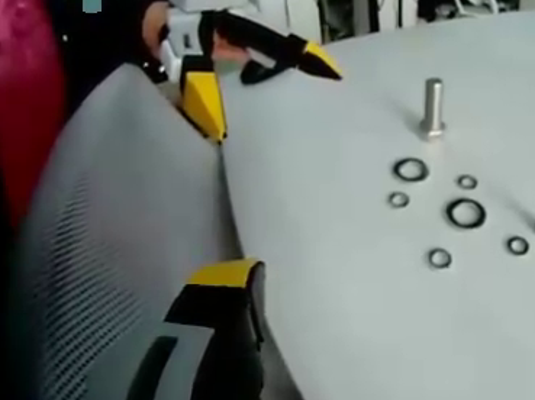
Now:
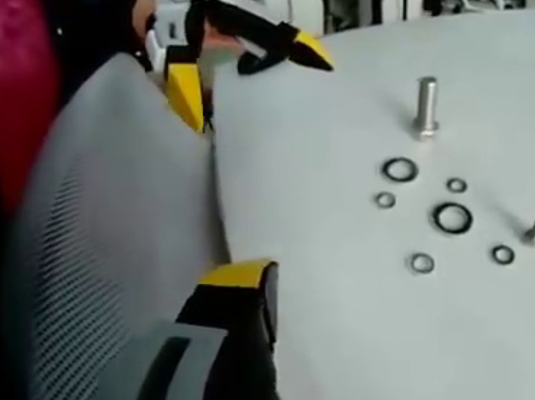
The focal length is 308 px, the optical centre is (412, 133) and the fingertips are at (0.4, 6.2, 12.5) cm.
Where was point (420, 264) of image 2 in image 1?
[437, 259]
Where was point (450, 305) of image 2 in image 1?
[468, 297]
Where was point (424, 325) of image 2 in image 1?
[443, 319]
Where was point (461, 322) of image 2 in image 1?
[480, 314]
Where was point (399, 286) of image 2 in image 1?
[416, 282]
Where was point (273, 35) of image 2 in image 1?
[282, 46]
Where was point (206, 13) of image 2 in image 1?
[215, 25]
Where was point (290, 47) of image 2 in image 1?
[299, 57]
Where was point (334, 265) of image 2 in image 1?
[350, 264]
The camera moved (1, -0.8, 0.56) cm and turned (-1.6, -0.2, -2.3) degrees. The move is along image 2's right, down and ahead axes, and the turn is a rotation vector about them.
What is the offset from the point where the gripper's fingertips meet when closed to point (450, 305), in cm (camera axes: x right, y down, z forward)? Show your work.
Match in image 1: (468, 297)
Lens distortion: large, but it has little effect on this depth
With the camera's turn undone = (468, 297) rotated by (1.6, 0.2, 2.3) degrees = (462, 288)
Disparity in y = 288 − 305 = -17 px
Pixels from centre = 288 − 133 = 155 px
Depth = (focal length × move down − pixels from centre × move ahead) ÷ disparity = (308 × (-0.8) − 155 × 0.56) ÷ (-17) = (-246.4 − 86.8) ÷ (-17) = -333.2 ÷ (-17) = 19.6 cm
Right of the camera ≈ 2.7 cm
Down from the camera ≈ 12.4 cm
From the fingertips = (right, down, depth) − fingertips = (2.7, 12.4, 19.6) − (0.4, 6.2, 12.5) = (2.3, 6.2, 7.1) cm
Between the fingers? no
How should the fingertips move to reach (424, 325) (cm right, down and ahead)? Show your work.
Match in image 1: (443, 319)
Lens distortion: too large to triangulate
Depth ≈ 17.4 cm
Right of the camera ≈ 0.8 cm
Down from the camera ≈ 12.6 cm
From the fingertips = (right, down, depth) − fingertips = (0.8, 12.6, 17.4) − (0.4, 6.2, 12.5) = (0.4, 6.4, 4.9) cm
Between the fingers? no
